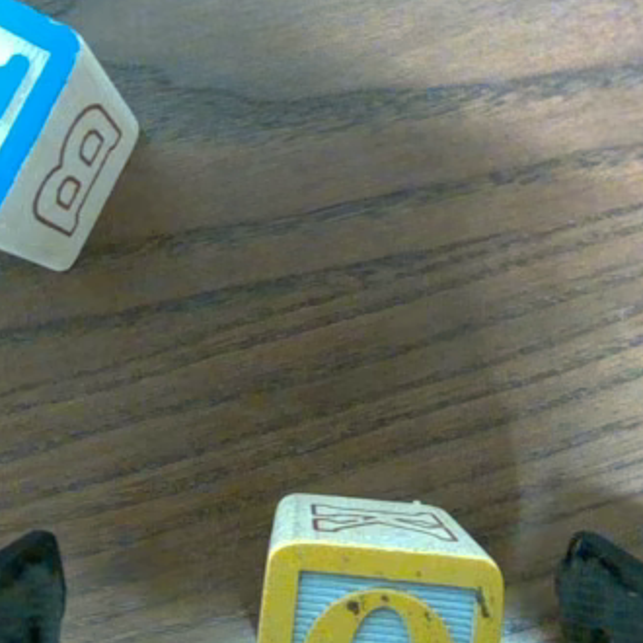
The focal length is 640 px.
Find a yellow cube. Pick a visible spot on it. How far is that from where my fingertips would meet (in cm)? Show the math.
Where the fingertips would meet: at (300, 570), depth: about 9.5 cm
Yellow cube: at (382, 585), depth: about 8.1 cm
Ahead = object depth - fingertip depth = 8.1 - 9.5 = -1.4 cm
Right of the fingertips: about 1.1 cm
Down from the fingertips: about -0.3 cm
Total distance = sqrt(ahead^2 + right^2 + down^2) = sqrt((-1.4)^2 + 1.1^2 + (-0.3)^2) = 1.8 cm
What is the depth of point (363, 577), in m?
0.081
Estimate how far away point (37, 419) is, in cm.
11.2
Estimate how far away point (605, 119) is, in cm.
11.5
